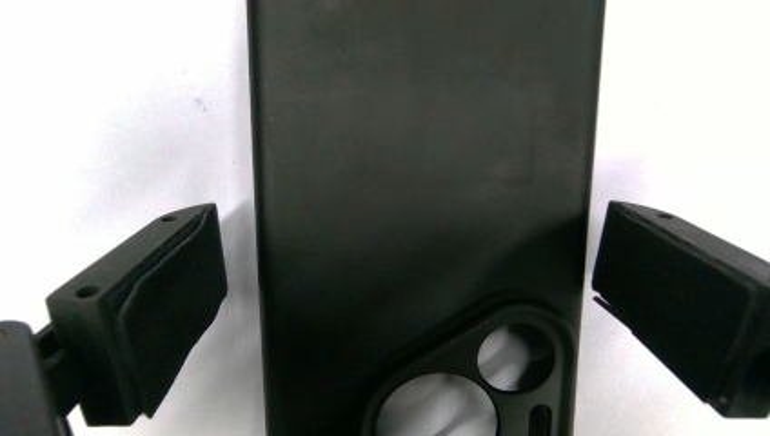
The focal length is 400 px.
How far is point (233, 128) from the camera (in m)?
0.098
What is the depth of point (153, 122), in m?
0.097
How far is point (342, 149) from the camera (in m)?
0.089
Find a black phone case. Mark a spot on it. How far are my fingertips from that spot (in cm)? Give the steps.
Where the fingertips would meet: pixel (418, 244), depth ≈ 11.4 cm
Black phone case: pixel (418, 182), depth ≈ 8.9 cm
Ahead = object depth - fingertip depth = 8.9 - 11.4 = -2.5 cm
Right of the fingertips ≈ -0.2 cm
Down from the fingertips ≈ -1.6 cm
Straight-line distance = √(ahead² + right² + down²) = √((-2.5)² + (-0.2)² + (-1.6)²) = 3.0 cm
